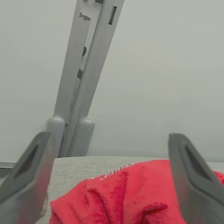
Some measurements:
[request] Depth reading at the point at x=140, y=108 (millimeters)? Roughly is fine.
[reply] Its depth is about 694 millimetres.
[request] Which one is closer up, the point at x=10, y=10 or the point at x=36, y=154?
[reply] The point at x=36, y=154 is closest.
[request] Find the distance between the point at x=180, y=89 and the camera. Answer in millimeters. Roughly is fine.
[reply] The camera is 683 millimetres from the point at x=180, y=89.
